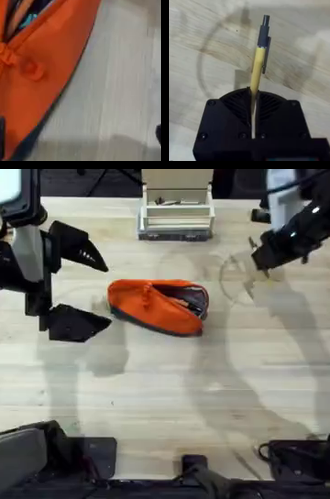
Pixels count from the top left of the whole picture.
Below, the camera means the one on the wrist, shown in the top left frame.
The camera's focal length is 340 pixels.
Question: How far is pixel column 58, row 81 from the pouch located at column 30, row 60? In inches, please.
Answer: Straight line: 1.6 inches.

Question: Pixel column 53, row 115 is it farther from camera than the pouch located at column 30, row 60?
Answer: Yep.

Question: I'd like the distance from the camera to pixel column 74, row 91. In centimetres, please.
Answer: Its depth is about 38.1 centimetres.

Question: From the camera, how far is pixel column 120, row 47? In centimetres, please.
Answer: 39.8 centimetres, roughly.

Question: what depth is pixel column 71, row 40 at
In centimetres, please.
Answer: About 33.9 centimetres.

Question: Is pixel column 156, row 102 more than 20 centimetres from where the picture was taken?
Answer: Yep.

